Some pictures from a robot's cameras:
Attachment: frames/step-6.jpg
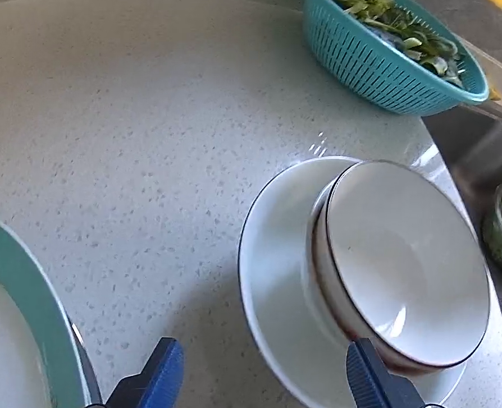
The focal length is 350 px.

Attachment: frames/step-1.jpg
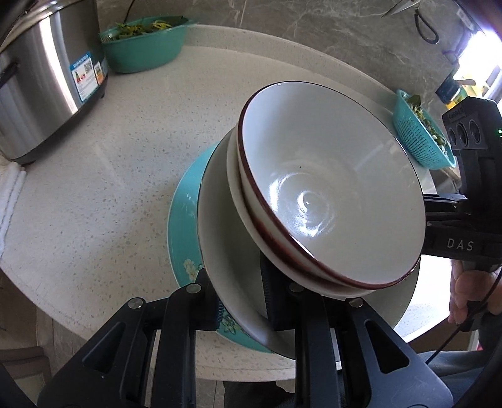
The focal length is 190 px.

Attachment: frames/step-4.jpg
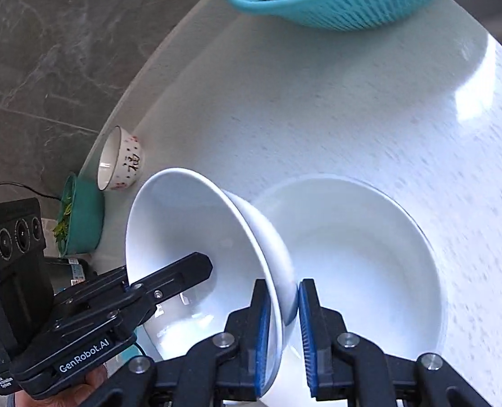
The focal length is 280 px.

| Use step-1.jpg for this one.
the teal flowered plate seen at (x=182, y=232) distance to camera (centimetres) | 14 |
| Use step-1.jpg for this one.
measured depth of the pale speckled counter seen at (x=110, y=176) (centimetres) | 19 |
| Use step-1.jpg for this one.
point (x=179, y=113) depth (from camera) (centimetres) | 25 |
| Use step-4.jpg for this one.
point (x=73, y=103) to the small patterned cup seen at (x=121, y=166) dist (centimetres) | 19 |
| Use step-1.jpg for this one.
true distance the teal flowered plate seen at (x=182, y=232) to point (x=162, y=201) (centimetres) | 7 |
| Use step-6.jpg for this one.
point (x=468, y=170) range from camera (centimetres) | 91 |
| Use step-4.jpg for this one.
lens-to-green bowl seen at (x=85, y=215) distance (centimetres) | 52 |
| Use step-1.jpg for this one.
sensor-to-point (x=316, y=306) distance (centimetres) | 7 |
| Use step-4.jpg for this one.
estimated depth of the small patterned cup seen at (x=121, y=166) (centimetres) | 41 |
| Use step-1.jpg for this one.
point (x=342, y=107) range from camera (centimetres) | 11 |
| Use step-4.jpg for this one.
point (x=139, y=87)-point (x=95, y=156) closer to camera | point (x=139, y=87) |
